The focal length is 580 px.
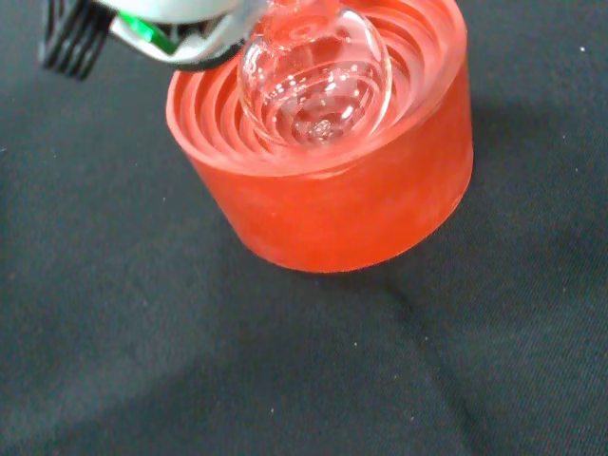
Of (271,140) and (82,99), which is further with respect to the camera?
(82,99)

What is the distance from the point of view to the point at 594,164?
188 mm

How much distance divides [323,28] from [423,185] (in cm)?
5.4

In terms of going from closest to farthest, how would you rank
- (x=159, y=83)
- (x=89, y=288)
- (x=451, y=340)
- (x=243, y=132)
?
1. (x=451, y=340)
2. (x=243, y=132)
3. (x=89, y=288)
4. (x=159, y=83)

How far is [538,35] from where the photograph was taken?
23.1 centimetres

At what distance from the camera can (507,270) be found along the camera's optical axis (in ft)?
0.570

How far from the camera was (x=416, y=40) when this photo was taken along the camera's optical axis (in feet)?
0.601

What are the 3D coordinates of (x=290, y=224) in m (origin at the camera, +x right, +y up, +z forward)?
(-0.005, 0.001, 0.172)

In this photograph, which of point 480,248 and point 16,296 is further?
point 16,296

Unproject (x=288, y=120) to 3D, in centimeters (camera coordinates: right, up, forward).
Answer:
(-0.6, 3.4, 18.3)

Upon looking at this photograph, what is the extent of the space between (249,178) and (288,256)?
0.126 ft

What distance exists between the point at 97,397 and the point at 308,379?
0.230ft

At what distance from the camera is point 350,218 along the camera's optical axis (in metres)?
0.168

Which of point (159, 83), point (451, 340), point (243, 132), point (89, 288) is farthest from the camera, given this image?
point (159, 83)

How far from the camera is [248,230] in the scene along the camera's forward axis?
0.617ft

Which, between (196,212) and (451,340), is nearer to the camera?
(451,340)

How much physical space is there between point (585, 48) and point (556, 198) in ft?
0.237

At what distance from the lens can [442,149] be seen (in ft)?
0.549

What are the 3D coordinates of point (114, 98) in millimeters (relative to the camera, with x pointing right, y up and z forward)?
(-95, 64, 287)

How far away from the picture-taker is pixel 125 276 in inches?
8.46

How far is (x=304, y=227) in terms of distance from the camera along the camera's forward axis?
171 millimetres

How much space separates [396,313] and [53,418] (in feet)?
0.374

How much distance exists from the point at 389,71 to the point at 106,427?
0.457ft
